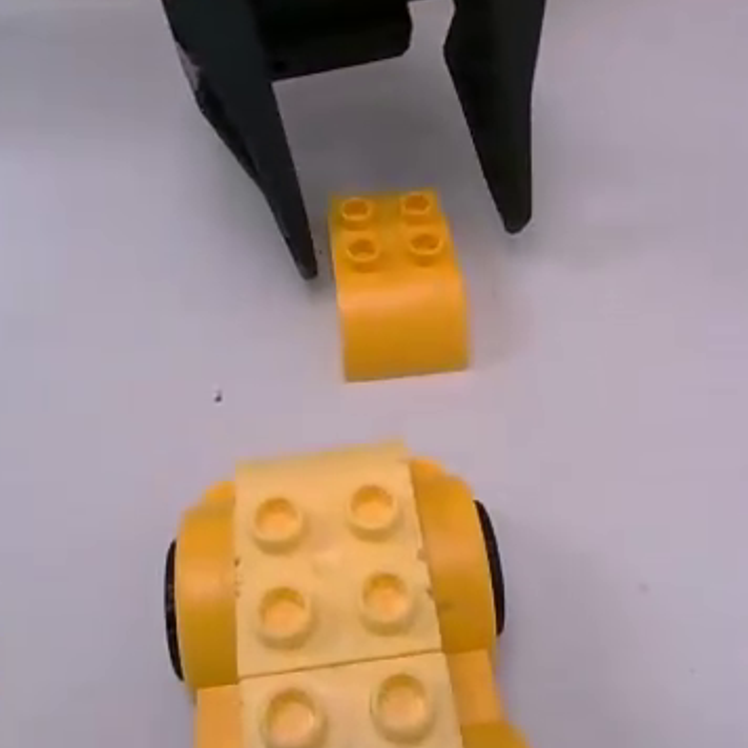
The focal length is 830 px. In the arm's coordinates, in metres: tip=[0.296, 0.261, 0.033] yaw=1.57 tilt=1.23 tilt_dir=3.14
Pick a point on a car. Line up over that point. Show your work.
Car: pixel (339, 608)
Where the gripper would land: (380, 725)
Offset right in the image ≈ -0.007 m
Offset up in the image ≈ 0.018 m
Image right, in the arm's axes = (cos(yaw), sin(yaw)) = (cos(1.57), sin(1.57)) = (0.001, 1.000)
Image up, in the arm's axes = (-sin(yaw), cos(yaw)) = (-1.000, 0.001)
Move = offset right × image right + offset up × image up = -0.007 × (0.001, 1.000) + 0.018 × (-1.000, 0.001) = (-0.018, -0.007) m
Goal = tip + move = (0.296, 0.261) + (-0.018, -0.007) = (0.278, 0.254) m
Distance to move = √((-0.018)² + (-0.007)²) = 0.019 m
Lined up before moving (within 0.02 m)? 0.019 < 0.02, so yes
